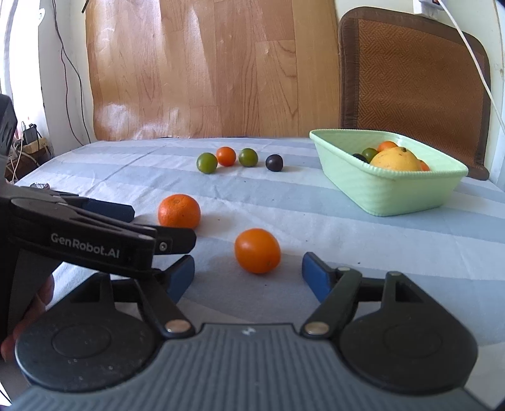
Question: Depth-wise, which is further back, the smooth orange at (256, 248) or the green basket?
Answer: green basket

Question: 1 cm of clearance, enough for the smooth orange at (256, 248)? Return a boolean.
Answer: False

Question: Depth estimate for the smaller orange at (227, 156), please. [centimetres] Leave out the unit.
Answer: 33.6

